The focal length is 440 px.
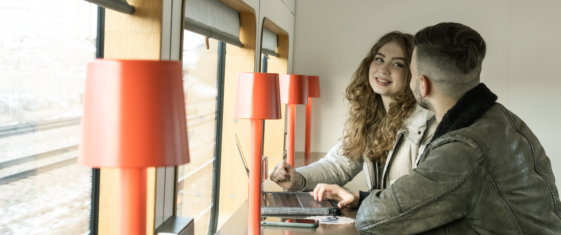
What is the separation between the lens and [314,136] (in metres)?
4.34

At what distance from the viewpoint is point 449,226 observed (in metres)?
1.30

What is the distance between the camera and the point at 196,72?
248 centimetres

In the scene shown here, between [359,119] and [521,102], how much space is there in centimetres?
255

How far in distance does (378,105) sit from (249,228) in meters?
1.20

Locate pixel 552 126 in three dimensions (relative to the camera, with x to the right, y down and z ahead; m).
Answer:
(2.53, 0.08, 4.05)

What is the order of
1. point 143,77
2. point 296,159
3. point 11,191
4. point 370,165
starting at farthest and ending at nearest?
1. point 296,159
2. point 370,165
3. point 11,191
4. point 143,77

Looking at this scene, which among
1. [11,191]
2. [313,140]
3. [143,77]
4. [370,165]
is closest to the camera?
[143,77]

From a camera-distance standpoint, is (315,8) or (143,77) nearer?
(143,77)

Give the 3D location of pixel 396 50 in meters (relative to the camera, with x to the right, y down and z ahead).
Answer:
(0.59, -0.34, 2.21)

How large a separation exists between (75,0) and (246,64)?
1.13m

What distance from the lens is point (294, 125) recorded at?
2789 mm

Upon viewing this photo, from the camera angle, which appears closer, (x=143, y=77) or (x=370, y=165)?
(x=143, y=77)

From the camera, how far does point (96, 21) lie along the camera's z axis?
4.44 feet

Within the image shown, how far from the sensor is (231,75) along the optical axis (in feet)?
8.14

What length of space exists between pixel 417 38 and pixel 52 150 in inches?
47.8

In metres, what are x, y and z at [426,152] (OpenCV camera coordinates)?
(0.45, 0.11, 1.35)

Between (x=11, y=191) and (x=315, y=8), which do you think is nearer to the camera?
(x=11, y=191)

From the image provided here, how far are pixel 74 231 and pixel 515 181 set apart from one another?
4.43ft

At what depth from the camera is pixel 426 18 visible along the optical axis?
4.07 m

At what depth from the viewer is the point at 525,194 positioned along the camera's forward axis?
122 cm

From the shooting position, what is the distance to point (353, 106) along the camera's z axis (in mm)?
2354

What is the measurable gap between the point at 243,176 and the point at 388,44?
1.10 meters
